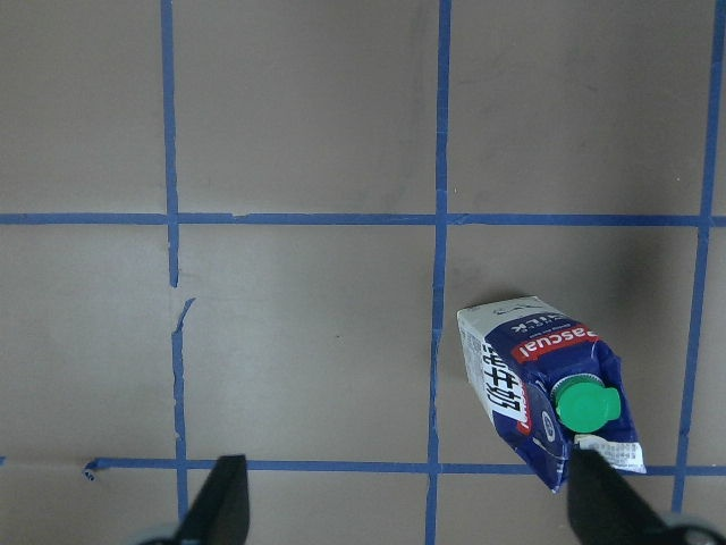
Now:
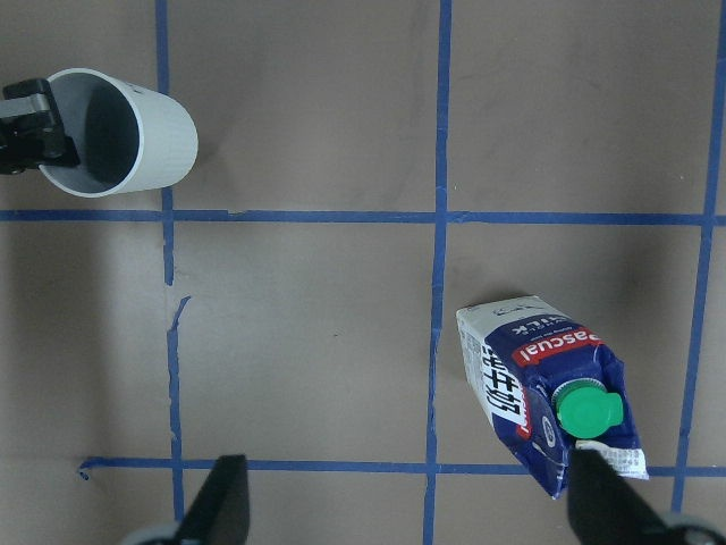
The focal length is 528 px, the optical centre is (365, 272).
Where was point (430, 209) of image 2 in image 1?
[430, 211]
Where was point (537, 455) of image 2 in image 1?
[537, 450]
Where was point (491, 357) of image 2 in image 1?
[491, 354]
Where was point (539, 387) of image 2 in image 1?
[538, 383]
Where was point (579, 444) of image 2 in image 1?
[577, 438]
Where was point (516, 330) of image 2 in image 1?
[516, 328]
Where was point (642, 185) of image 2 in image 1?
[639, 187]
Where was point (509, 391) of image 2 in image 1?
[509, 388]
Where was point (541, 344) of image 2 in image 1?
[540, 341]
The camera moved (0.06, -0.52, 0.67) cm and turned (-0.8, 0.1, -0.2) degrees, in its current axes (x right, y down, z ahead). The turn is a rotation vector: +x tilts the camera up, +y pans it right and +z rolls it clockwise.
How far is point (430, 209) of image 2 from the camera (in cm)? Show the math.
Same point in image 1: (430, 211)
Lens distortion: small
Without the rotation = (430, 211) rotated by (0.8, -0.1, 0.2) degrees = (429, 204)
Parallax in y = 204 - 209 = -5 px, too small to triangulate
Depth by eye ≈ 46.3 cm
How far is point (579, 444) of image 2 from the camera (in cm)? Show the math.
Same point in image 1: (577, 438)
Lens distortion: small
Without the rotation = (577, 438) rotated by (0.8, -0.1, 0.2) degrees = (574, 431)
Parallax in y = 431 - 444 = -13 px
Pixels from centre = 431 - 272 = 159 px
Depth = (focal length × move down - pixels from centre × move ahead) / parallax = (528 × (-0.52) - 159 × 0.67) / (-13) = (-274.56 - 106.53) / (-13) = -381.09 / (-13) = 29.3 cm
